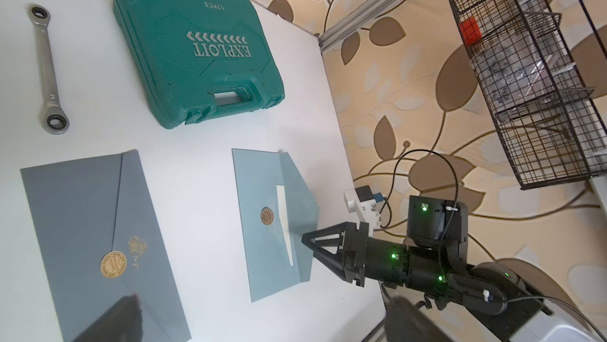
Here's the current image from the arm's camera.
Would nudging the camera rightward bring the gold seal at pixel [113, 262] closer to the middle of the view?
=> no
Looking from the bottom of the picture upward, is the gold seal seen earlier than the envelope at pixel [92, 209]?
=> yes
